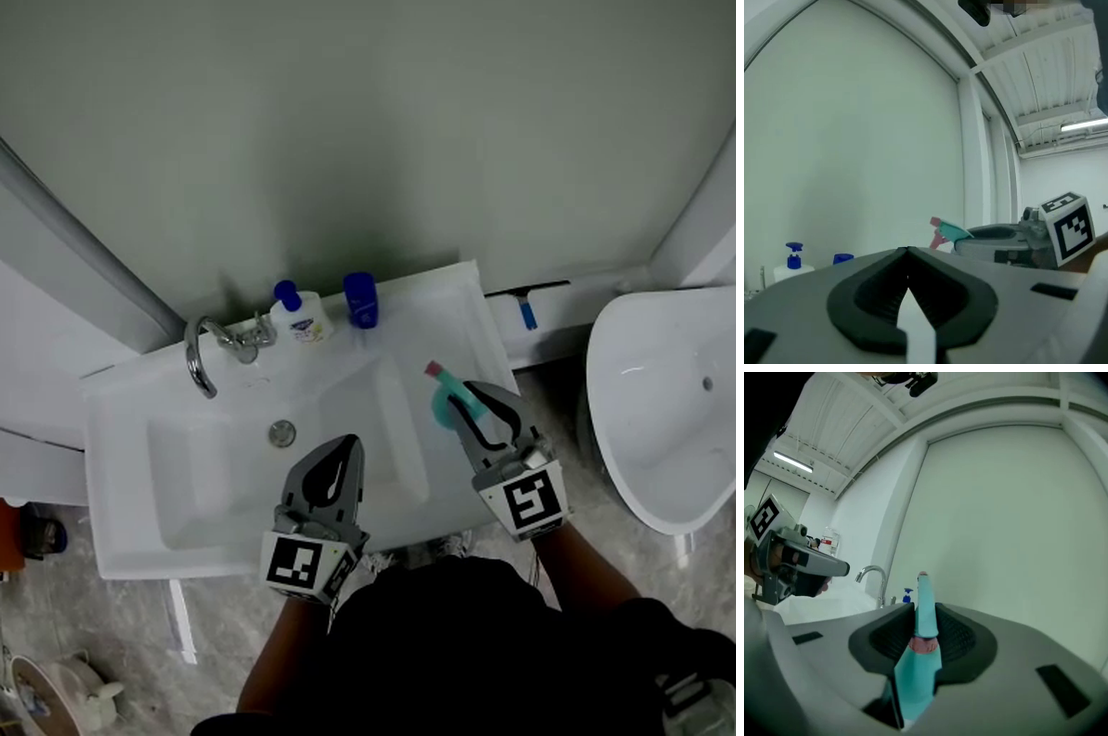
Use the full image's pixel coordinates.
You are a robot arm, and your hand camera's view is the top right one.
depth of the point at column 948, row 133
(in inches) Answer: 45.0 in
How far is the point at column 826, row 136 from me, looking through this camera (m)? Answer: 0.437 m
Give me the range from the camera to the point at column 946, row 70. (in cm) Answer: 132.7 cm
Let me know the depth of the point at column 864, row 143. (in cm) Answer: 56.3 cm
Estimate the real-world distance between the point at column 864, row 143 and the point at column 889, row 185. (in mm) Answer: 226 mm
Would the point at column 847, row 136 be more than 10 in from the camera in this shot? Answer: Yes
